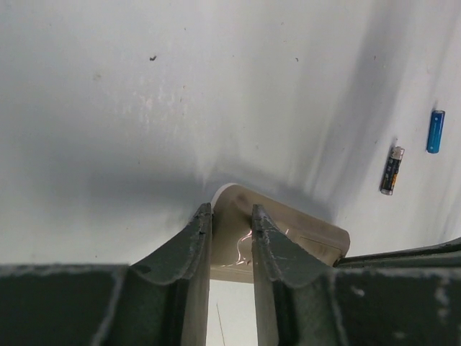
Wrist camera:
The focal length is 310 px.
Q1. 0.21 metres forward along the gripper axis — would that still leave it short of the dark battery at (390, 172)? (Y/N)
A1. N

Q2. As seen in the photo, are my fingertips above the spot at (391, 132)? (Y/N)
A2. N.

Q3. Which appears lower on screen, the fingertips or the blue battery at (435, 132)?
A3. The fingertips are lower in the photo.

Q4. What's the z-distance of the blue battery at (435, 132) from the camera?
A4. Estimated at 0.30 metres.

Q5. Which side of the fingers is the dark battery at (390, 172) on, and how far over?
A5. Estimate: 0.13 metres to the right.

